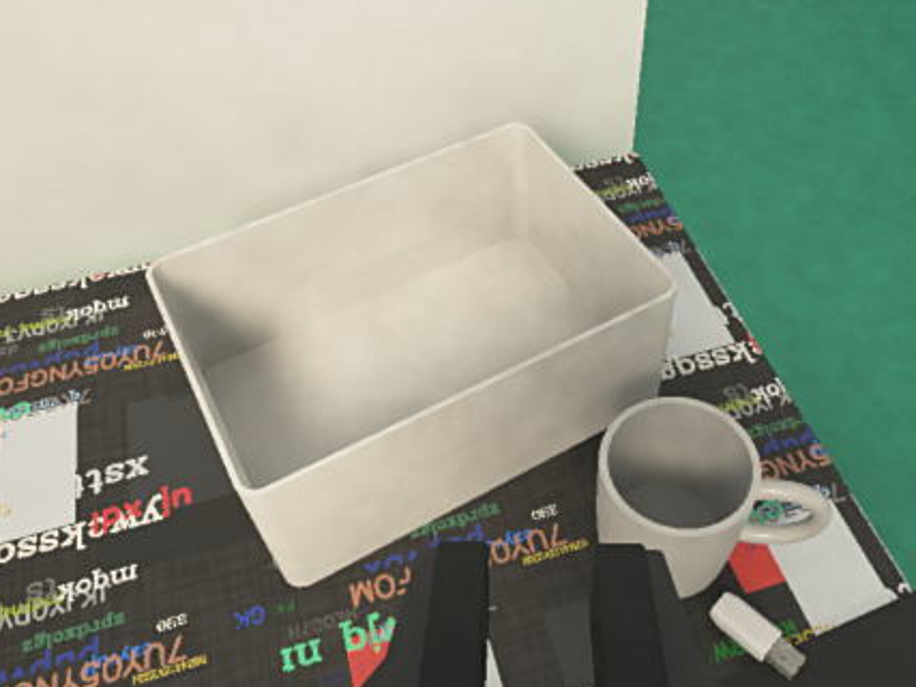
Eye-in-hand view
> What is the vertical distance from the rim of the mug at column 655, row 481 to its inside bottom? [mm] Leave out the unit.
76
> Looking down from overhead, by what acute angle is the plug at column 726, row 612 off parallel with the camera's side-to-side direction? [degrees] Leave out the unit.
47
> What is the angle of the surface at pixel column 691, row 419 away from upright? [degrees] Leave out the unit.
1
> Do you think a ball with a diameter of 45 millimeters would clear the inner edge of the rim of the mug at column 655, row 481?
yes
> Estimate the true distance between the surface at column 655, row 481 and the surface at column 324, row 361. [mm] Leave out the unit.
221
